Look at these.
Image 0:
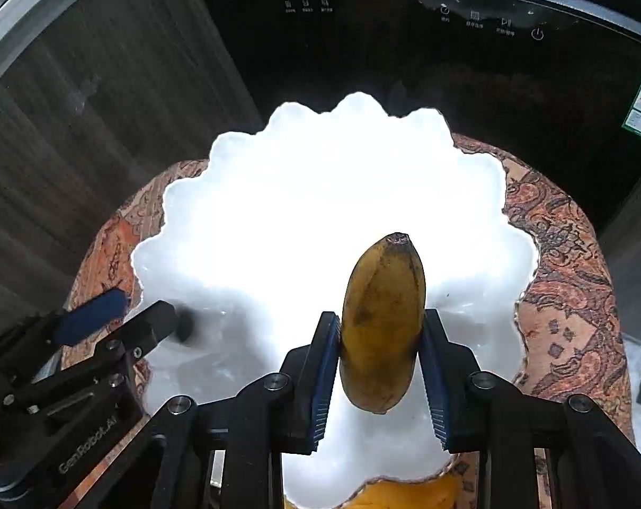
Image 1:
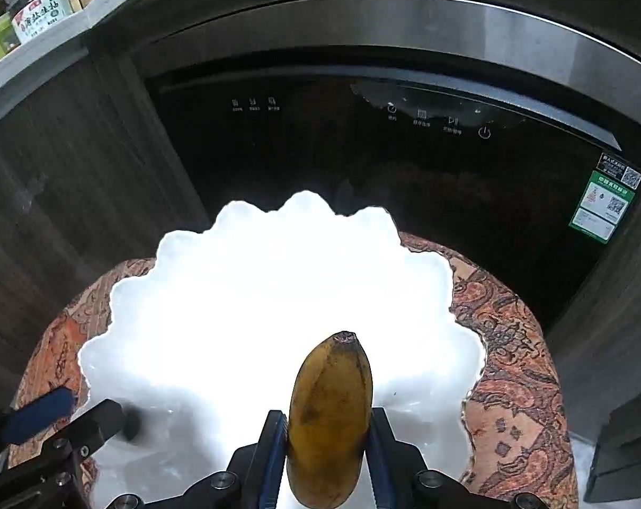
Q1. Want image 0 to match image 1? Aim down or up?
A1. up

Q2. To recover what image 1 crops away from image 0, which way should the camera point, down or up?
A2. down

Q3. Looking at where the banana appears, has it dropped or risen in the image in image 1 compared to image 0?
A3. dropped

